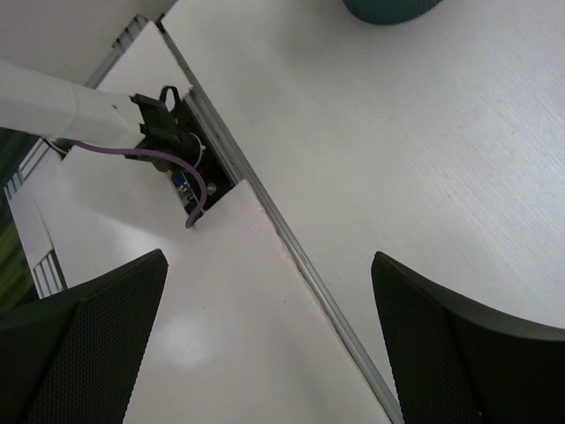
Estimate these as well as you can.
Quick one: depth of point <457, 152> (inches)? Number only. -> 16.2
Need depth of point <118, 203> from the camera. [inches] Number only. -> 26.9
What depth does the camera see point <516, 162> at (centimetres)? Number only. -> 38.4
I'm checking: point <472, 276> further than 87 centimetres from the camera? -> No
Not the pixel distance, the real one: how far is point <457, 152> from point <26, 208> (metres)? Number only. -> 0.949
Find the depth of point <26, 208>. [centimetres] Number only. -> 84.4
